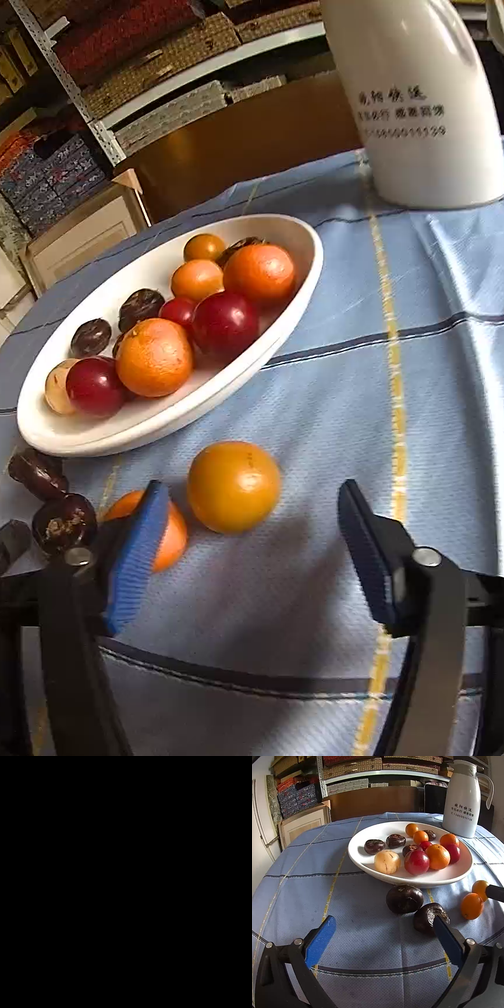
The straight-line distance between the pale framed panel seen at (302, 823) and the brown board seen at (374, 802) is 72.2 centimetres.
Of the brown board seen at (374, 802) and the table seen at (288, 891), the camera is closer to the table.
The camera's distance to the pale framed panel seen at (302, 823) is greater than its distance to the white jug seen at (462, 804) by 64.5 centimetres.
